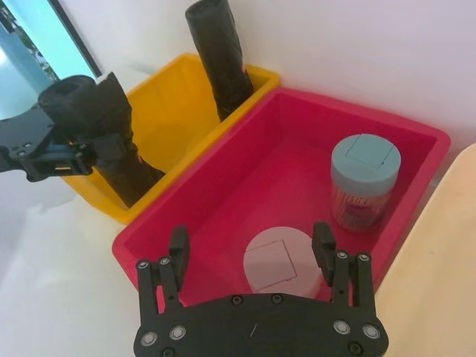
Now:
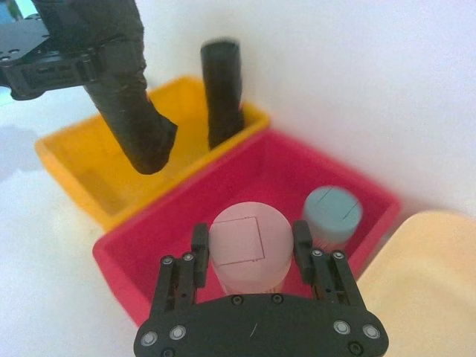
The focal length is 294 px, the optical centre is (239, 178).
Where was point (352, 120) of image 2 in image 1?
[372, 53]
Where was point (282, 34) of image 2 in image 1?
out of view
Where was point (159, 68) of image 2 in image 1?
[159, 54]
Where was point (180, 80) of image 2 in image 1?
[179, 59]
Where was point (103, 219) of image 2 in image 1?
[120, 215]
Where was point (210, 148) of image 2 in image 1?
[220, 122]
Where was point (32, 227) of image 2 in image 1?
[64, 236]
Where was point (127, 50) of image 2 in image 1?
moved
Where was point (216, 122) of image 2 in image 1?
[221, 92]
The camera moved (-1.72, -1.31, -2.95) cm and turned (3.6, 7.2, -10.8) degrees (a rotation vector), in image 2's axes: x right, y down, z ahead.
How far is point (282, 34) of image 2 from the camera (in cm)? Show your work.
Match in image 1: out of view, so can't triangulate
Depth ≈ 31.5 cm
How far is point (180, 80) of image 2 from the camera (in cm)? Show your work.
Match in image 1: (179, 59)
Lens distortion: small
Without the rotation = (179, 59) rotated by (-3.6, -7.2, 10.8) degrees = (164, 64)
Shift in x = 164 − 180 = -16 px
Pixels from centre = 164 − 239 = -75 px
Depth = (focal length × move right − pixels from centre × move ahead) / shift = (294 × (-1.72) − (-75) × (-2.95)) / (-16) = (-505.68 − 221.25) / (-16) = -726.93 / (-16) = 45.4 cm
